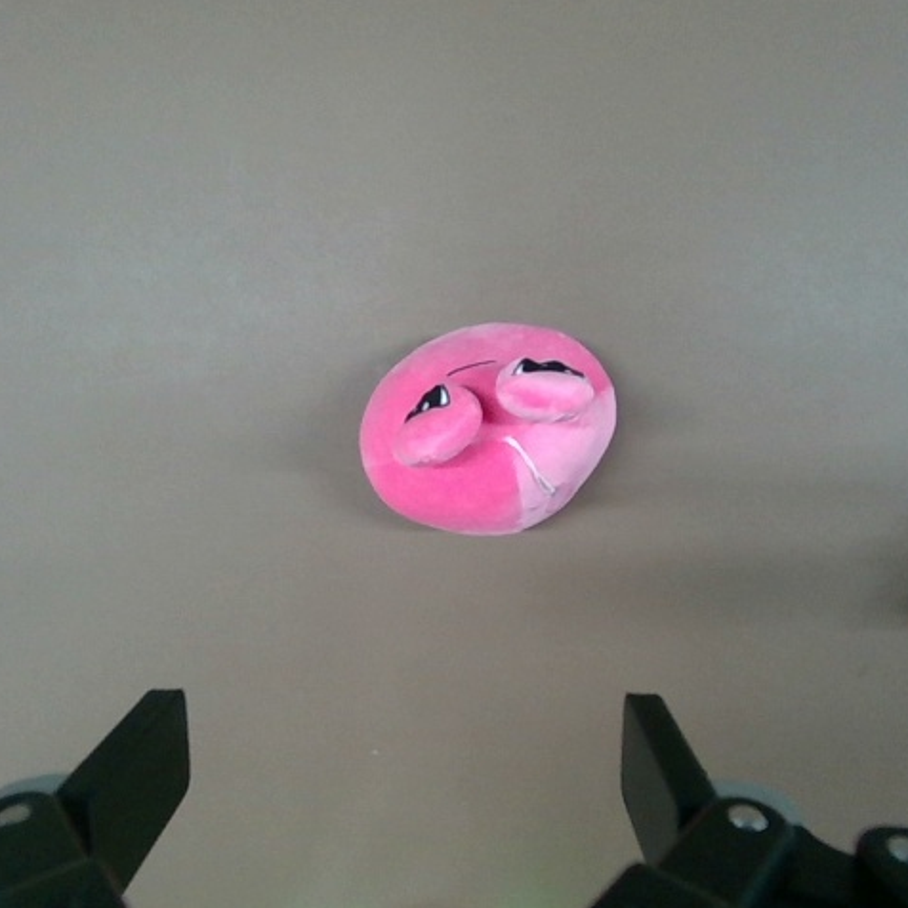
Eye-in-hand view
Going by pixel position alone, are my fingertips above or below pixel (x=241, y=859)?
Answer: Above.
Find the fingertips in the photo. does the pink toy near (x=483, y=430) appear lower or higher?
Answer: Higher.
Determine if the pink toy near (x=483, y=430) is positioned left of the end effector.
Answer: no
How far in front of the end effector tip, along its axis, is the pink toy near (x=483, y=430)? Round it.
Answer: Approx. 0.31 meters.
